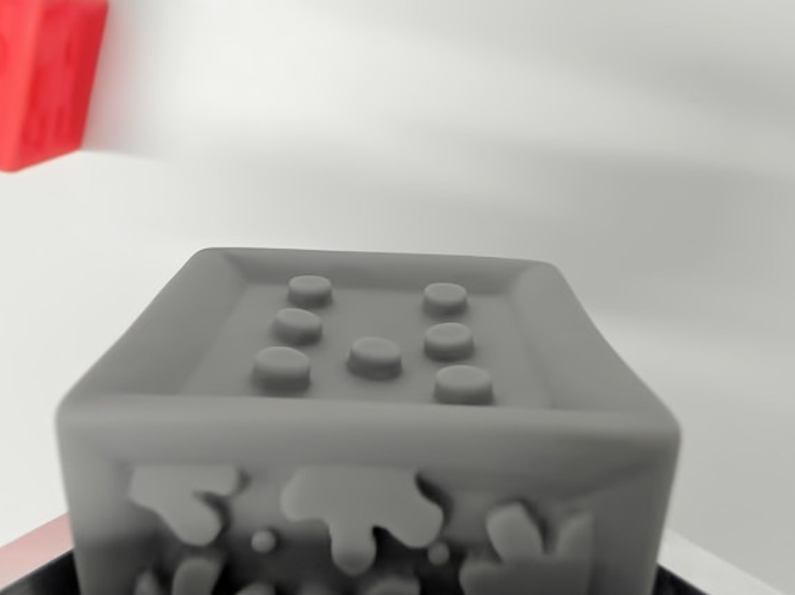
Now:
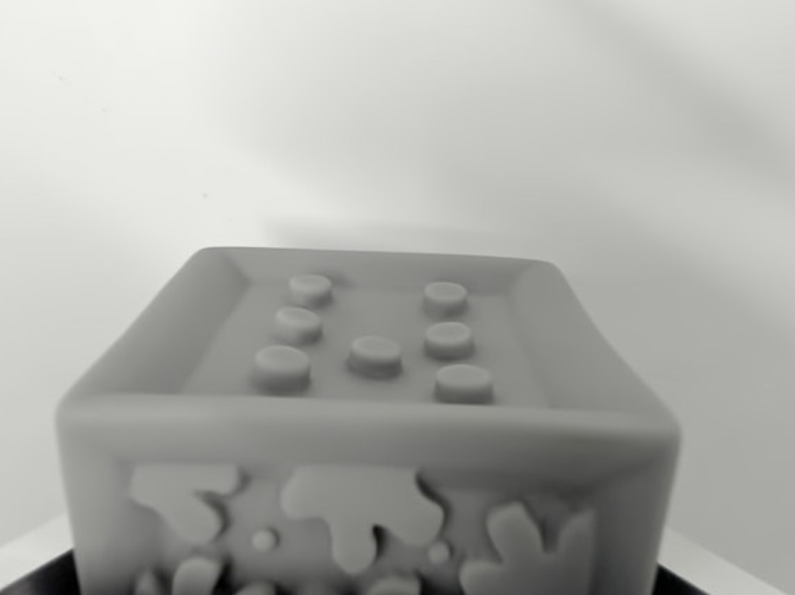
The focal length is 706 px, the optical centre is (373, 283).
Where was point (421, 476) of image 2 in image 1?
moved
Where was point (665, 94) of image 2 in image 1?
out of view
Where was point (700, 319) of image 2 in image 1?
out of view
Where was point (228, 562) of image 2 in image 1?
moved
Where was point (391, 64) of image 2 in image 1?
[781, 331]
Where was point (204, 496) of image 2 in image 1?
moved
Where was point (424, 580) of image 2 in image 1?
moved
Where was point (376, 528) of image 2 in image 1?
moved
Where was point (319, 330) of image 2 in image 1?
moved
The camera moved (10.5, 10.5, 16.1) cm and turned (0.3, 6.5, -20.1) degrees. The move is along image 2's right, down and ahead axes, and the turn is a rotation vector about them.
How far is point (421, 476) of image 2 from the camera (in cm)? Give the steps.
In image 1: it moved, so can't triangulate
Estimated depth ~ 6.9 cm
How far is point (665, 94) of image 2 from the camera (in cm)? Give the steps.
In image 1: out of view, so can't triangulate
Estimated depth ~ 12.7 cm
